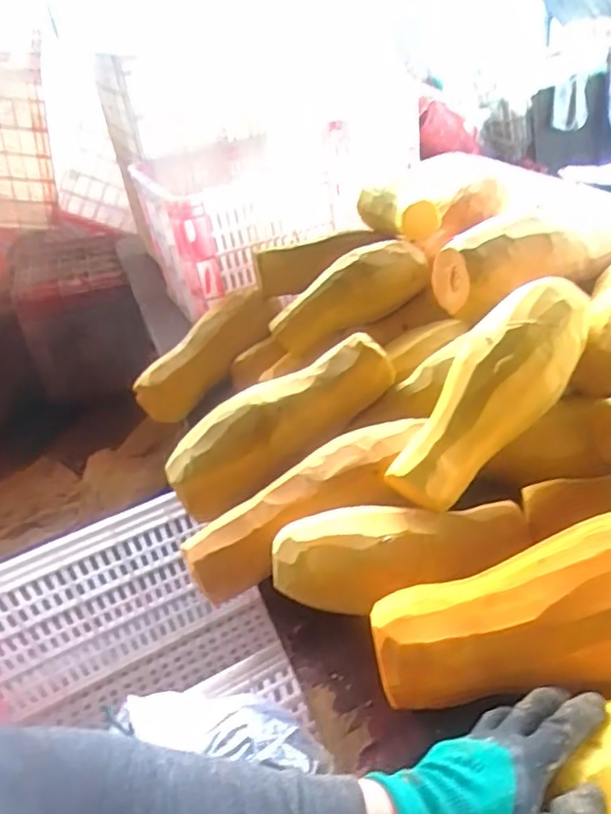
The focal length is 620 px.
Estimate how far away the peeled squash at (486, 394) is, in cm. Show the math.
Endpoints: (392, 488), (586, 293)
Actual size ~ 28.5 cm
Apparent size = sqrt((586 - 392)**2 + (488 - 293)**2) = 275 px
Distance from the camera = focal length * actual size / apparent size = 620 * 28.5 / 275 = 64.3 cm
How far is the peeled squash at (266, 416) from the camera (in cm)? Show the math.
Endpoints: (176, 495), (382, 347)
Actual size ~ 32.5 cm
Apparent size = sqrt((382 - 176)**2 + (495 - 347)**2) = 254 px
Distance from the camera = focal length * actual size / apparent size = 620 * 32.5 / 254 = 79.3 cm
